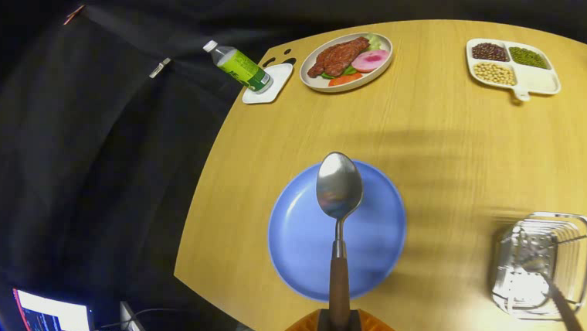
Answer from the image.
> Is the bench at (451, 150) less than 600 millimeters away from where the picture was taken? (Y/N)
Y
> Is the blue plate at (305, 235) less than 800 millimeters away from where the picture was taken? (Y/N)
Y
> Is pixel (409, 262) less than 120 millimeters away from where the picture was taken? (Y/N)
N
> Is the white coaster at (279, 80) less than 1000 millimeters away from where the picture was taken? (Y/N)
Y
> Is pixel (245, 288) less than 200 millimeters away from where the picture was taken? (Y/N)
N
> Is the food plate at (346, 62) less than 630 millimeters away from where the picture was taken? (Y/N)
Y
